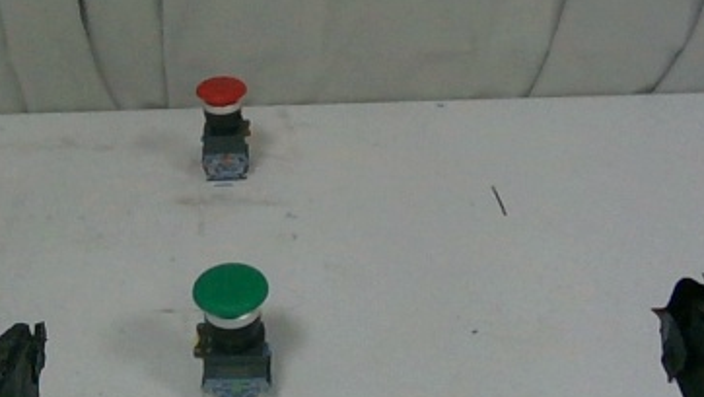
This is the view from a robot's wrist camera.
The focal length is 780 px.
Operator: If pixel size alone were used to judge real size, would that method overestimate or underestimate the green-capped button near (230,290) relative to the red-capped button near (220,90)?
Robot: Overestimate
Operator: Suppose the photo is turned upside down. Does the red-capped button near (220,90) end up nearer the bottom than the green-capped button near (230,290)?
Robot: Yes
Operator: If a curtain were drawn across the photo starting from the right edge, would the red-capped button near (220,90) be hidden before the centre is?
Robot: No
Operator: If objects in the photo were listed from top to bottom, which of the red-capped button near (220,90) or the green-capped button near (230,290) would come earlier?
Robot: The red-capped button
